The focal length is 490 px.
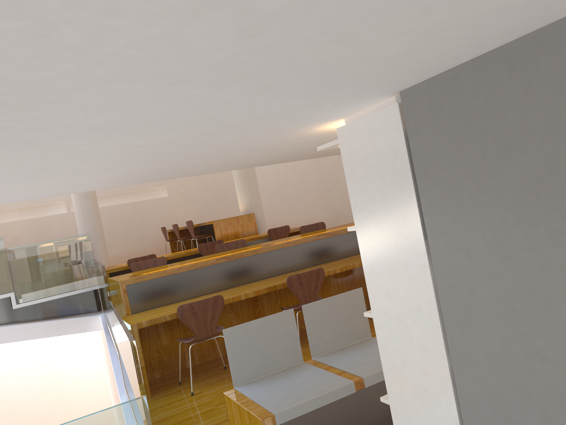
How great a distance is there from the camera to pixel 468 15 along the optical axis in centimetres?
89

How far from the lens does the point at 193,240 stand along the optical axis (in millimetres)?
11125

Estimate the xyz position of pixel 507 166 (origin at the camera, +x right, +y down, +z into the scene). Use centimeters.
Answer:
(55, -11, 120)

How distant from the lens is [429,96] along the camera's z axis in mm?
1382

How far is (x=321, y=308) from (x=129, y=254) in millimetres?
8746

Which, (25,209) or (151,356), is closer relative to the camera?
(151,356)

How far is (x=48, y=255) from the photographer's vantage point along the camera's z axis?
22.6 ft

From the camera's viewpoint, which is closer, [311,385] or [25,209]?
[311,385]

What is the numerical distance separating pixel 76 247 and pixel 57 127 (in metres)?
6.51

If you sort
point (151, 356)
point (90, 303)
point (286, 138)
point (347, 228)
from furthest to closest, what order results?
point (90, 303) > point (151, 356) > point (286, 138) > point (347, 228)

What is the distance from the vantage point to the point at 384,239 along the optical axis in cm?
167

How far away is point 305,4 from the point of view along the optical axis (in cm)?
70

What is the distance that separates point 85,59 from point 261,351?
2339mm

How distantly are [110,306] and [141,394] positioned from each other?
4.58 ft

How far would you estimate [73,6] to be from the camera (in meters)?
0.57

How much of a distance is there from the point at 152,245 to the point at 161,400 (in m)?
7.74

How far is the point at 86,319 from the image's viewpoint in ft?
23.1

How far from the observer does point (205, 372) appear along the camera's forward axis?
4.28 metres

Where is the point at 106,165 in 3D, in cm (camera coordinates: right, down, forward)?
(-65, -17, 181)

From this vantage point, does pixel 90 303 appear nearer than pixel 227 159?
No

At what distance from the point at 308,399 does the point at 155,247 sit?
30.8 ft

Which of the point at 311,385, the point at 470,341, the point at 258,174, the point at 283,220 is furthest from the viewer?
the point at 258,174

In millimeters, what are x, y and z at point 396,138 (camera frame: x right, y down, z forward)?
(354, -233, 1536)
